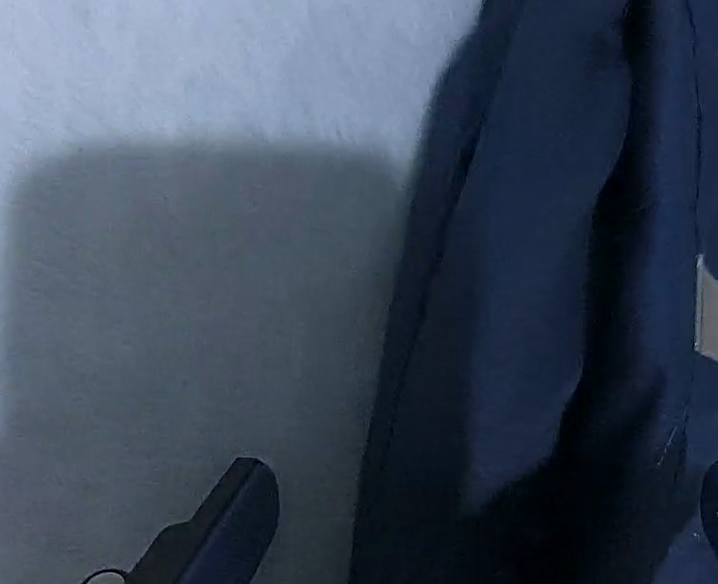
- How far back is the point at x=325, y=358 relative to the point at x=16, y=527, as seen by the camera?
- Relative to the camera, the point at x=325, y=358 is deeper than the point at x=16, y=527 by 39mm.
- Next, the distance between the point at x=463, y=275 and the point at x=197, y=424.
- The point at x=463, y=275 and the point at x=197, y=424 sit about 60mm from each other.
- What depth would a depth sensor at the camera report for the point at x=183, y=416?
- The point at x=183, y=416 appears at a camera distance of 106mm.
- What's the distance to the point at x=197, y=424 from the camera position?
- Relative to the camera, the point at x=197, y=424 sits at a depth of 107mm.
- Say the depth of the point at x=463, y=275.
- The depth of the point at x=463, y=275 is 116mm.
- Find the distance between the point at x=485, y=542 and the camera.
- The estimated depth of the point at x=485, y=542 from the camera is 105mm.
